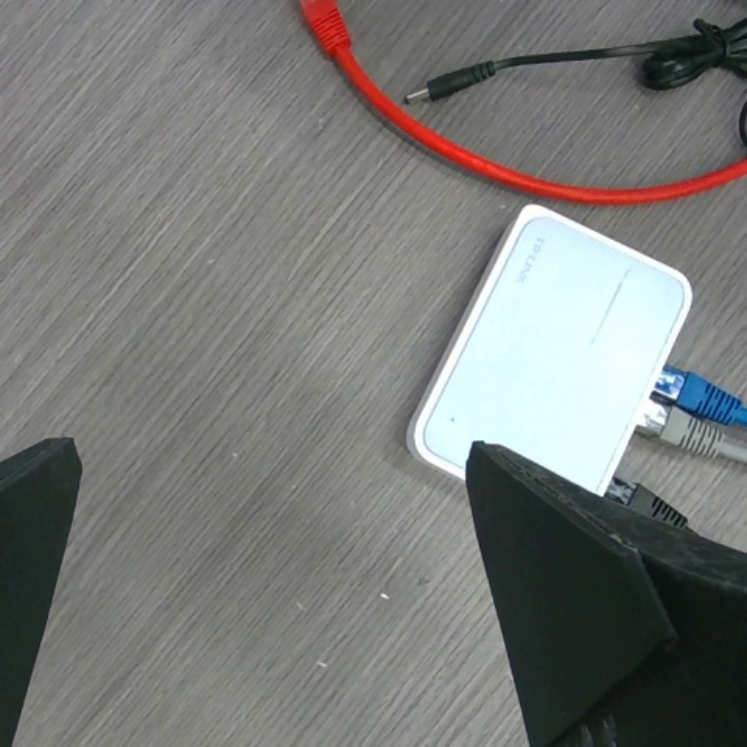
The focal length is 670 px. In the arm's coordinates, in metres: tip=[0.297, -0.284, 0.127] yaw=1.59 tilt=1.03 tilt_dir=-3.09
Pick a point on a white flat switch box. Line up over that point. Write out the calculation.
White flat switch box: pixel (554, 346)
Where the gripper would land: (288, 468)
Offset right in the picture ≈ 0.096 m
Offset up in the picture ≈ 0.042 m
Picture right, in the arm's axes = (cos(yaw), sin(yaw)) = (cos(1.59), sin(1.59)) = (-0.019, 1.000)
Picture up, in the arm's axes = (-sin(yaw), cos(yaw)) = (-1.000, -0.019)
Move = offset right × picture right + offset up × picture up = 0.096 × (-0.019, 1.000) + 0.042 × (-1.000, -0.019) = (-0.044, 0.095) m
New position = tip + move = (0.297, -0.284) + (-0.044, 0.095) = (0.253, -0.189) m
Length of the move = √((-0.044)² + 0.095²) = 0.105 m
Lined up to begin with (within 0.02 m)? 0.105 ≥ 0.02, so no
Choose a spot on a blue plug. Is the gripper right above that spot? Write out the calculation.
Blue plug: pixel (697, 397)
Where the gripper would land: (288, 468)
Offset right in the picture ≈ 0.150 m
Offset up in the picture ≈ 0.025 m
Picture right, in the arm's axes = (cos(yaw), sin(yaw)) = (cos(1.59), sin(1.59)) = (-0.019, 1.000)
Picture up, in the arm's axes = (-sin(yaw), cos(yaw)) = (-1.000, -0.019)
Move = offset right × picture right + offset up × picture up = 0.150 × (-0.019, 1.000) + 0.025 × (-1.000, -0.019) = (-0.028, 0.150) m
New position = tip + move = (0.297, -0.284) + (-0.028, 0.150) = (0.269, -0.134) m
Length of the move = √((-0.028)² + 0.150²) = 0.153 m
Lined up (within 0.02 m)? 0.153 ≥ 0.02, so no
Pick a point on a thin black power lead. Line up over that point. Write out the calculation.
Thin black power lead: pixel (683, 64)
Where the gripper would land: (288, 468)
Offset right in the picture ≈ 0.157 m
Offset up in the picture ≈ 0.157 m
Picture right, in the arm's axes = (cos(yaw), sin(yaw)) = (cos(1.59), sin(1.59)) = (-0.019, 1.000)
Picture up, in the arm's axes = (-sin(yaw), cos(yaw)) = (-1.000, -0.019)
Move = offset right × picture right + offset up × picture up = 0.157 × (-0.019, 1.000) + 0.157 × (-1.000, -0.019) = (-0.160, 0.154) m
New position = tip + move = (0.297, -0.284) + (-0.160, 0.154) = (0.137, -0.130) m
Length of the move = √((-0.160)² + 0.154²) = 0.222 m
Lined up to begin with (within 0.02 m)? 0.222 ≥ 0.02, so no
